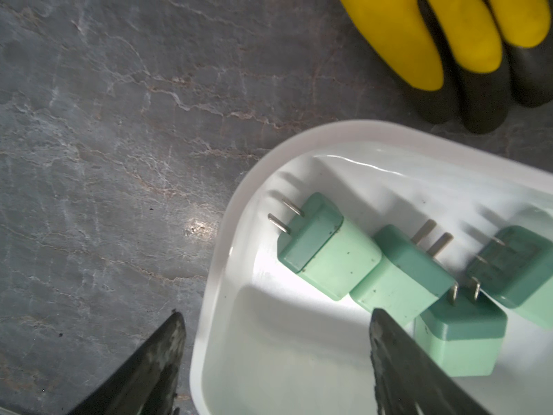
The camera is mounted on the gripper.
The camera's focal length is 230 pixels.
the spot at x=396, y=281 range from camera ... 13.0cm
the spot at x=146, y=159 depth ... 14.2cm
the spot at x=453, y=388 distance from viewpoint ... 6.3cm
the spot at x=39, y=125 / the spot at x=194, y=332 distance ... 16.6cm
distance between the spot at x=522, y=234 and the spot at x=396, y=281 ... 7.9cm
